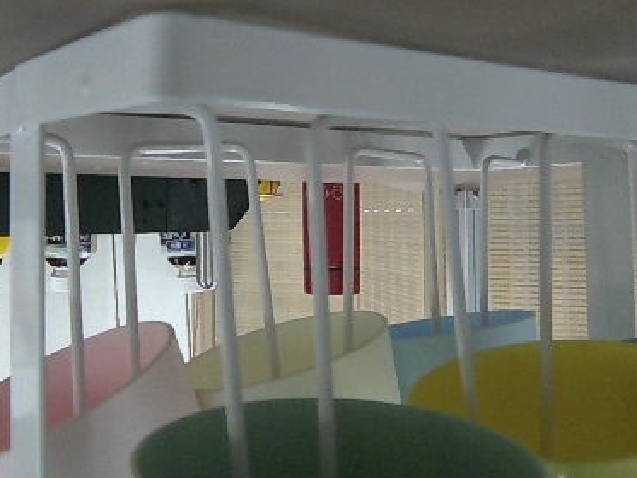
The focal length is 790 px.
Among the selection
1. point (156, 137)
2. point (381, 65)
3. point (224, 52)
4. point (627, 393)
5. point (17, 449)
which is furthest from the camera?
point (156, 137)

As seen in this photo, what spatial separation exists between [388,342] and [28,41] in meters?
0.160

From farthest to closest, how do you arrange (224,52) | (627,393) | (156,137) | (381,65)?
(156,137), (627,393), (381,65), (224,52)

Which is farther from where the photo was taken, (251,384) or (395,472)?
(251,384)

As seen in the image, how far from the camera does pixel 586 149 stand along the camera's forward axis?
1.034 ft

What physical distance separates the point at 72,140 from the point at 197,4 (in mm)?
134

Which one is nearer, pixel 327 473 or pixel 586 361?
pixel 327 473

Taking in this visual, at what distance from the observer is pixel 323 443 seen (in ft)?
0.573

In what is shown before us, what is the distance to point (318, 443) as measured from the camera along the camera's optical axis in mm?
181

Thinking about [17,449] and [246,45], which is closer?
[246,45]

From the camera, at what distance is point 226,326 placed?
6.17 inches

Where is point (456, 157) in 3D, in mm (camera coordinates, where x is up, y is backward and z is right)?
(36, -352, 61)

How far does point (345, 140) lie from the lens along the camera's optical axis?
0.309 meters

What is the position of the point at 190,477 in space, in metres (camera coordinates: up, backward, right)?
(-0.048, -0.163, -0.026)

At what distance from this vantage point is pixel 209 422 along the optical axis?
0.171 metres

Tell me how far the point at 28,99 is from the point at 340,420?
9.8 cm

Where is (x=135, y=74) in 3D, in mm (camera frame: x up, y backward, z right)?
(26, -124, -29)

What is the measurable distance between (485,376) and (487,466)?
0.063 meters

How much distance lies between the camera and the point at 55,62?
0.150m

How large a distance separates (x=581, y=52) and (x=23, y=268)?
12.5cm

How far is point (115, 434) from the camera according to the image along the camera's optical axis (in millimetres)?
199

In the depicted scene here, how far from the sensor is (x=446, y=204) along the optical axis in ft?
0.671

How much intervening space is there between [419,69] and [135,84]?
0.190 ft
